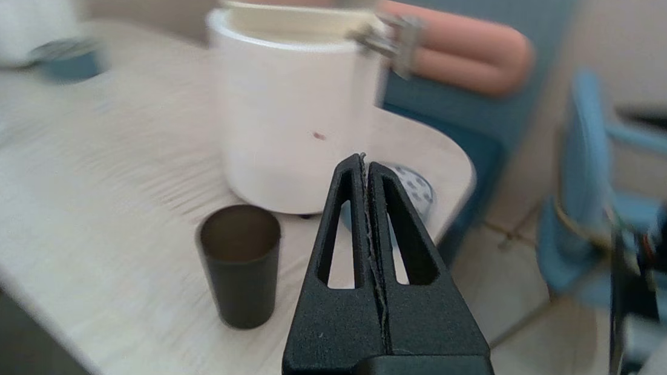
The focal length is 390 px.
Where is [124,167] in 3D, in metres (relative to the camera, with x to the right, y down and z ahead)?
(-0.327, -0.032, 0.607)

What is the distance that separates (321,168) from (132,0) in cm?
118.0

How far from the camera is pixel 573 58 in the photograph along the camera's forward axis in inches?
46.94

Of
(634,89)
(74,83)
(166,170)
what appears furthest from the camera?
(634,89)

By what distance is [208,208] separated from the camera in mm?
546

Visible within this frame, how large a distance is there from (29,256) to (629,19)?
1.436 metres

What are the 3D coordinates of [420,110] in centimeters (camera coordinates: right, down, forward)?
(32.4, -28.9, 148.2)

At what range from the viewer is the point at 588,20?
1125 millimetres

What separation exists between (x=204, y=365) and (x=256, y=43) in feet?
0.977

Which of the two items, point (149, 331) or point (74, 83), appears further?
point (74, 83)

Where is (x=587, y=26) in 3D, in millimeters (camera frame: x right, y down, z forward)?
(728, -461, 1134)

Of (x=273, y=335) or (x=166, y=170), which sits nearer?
(x=273, y=335)

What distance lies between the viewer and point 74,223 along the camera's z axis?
501mm

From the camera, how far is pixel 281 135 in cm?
42.2

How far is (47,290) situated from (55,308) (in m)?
0.032

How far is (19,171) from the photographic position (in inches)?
22.90

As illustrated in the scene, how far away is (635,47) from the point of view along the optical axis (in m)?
1.112

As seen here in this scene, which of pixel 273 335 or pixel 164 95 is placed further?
pixel 164 95

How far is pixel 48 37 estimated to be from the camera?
90.9 centimetres

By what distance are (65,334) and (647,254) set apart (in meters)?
0.740

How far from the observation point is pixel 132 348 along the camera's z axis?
1.193 feet

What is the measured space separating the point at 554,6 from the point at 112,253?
4.168 feet

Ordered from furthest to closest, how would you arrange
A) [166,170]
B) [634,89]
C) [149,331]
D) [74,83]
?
[634,89] → [74,83] → [166,170] → [149,331]
